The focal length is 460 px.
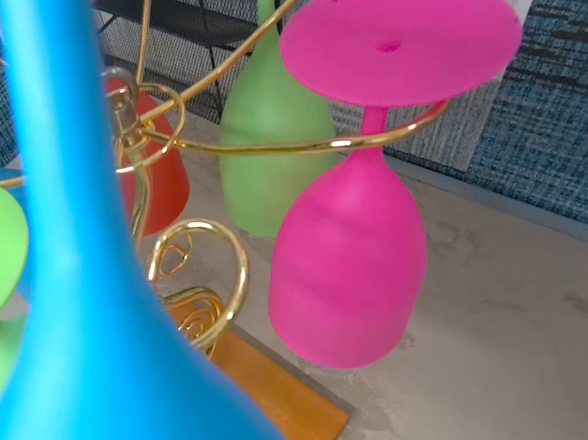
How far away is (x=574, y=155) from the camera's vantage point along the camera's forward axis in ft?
1.881

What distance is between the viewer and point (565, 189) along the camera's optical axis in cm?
59.9

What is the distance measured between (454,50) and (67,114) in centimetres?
15.3

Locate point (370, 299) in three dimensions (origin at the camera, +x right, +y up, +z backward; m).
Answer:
(0.035, -0.039, -0.249)

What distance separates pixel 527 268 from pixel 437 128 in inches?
7.05

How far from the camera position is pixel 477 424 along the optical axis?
1.460ft

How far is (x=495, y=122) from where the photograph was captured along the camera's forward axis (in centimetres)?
59.0

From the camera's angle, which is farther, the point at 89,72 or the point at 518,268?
the point at 518,268

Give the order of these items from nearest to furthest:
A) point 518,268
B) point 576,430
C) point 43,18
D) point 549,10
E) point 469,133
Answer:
1. point 43,18
2. point 576,430
3. point 549,10
4. point 518,268
5. point 469,133

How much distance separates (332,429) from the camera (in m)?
0.416

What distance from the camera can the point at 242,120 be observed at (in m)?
0.301

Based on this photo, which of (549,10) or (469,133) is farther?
(469,133)

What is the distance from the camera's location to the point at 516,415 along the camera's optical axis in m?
0.451

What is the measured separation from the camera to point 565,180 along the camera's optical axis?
0.594 metres

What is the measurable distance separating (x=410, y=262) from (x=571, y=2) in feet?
1.132

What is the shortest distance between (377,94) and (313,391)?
12.87 inches

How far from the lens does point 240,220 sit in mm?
343

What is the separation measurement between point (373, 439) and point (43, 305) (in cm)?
42.6

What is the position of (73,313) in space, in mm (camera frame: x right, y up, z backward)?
(-30, -12, -57)

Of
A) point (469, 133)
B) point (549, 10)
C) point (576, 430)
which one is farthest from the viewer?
point (469, 133)

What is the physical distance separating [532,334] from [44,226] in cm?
51.7

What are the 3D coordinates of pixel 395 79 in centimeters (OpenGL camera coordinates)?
(2.9, 4.1, -17.4)
